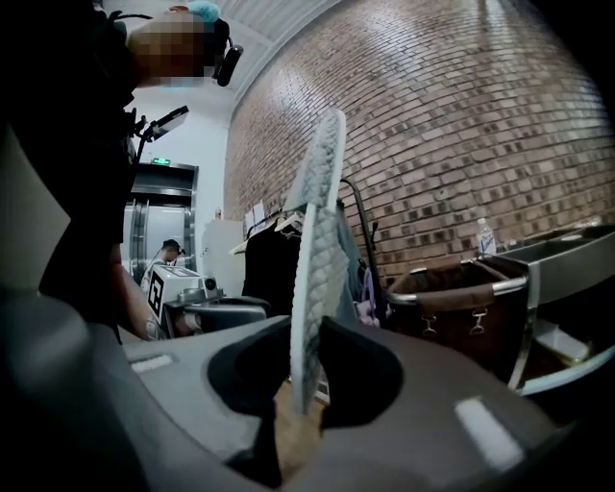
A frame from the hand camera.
More than 6.5 centimetres between the camera and the ribbed sole at [317, 259]? Reply YES or NO.
YES

depth of the spot at pixel [307, 118]
101.9 centimetres

How far is the spot at pixel [361, 115] from where the picture was taken?
71.5 centimetres

Tell me the distance from the camera to the spot at pixel [258, 166].
154.2 centimetres

